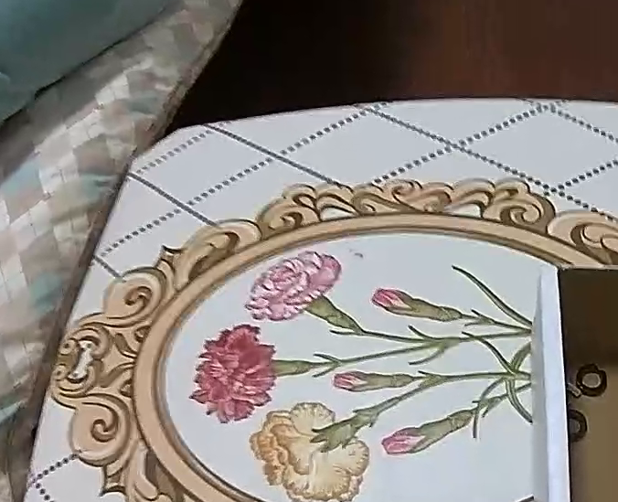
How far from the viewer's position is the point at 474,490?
0.654 feet

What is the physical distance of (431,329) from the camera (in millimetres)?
246

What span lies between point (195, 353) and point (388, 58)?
3.209ft

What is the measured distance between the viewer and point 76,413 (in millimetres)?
278

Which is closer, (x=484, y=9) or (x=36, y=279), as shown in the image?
(x=36, y=279)

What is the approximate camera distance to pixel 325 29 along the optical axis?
1.24m

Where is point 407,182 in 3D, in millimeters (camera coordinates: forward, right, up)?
(302, 52, 38)

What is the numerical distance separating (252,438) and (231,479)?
21 mm

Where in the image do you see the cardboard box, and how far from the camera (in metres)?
(551, 457), 0.134 metres

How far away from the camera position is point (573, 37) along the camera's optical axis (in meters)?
1.04

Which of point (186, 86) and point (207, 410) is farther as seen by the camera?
point (186, 86)

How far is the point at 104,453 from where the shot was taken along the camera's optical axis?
26.0 centimetres

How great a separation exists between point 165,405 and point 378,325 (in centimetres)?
11.1

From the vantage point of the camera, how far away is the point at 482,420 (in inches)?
8.47

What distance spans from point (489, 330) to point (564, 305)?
0.190ft

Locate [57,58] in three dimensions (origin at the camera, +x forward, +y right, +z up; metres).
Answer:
(0.414, -0.215, 0.163)

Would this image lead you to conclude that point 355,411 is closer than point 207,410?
Yes

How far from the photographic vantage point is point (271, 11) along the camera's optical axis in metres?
1.37
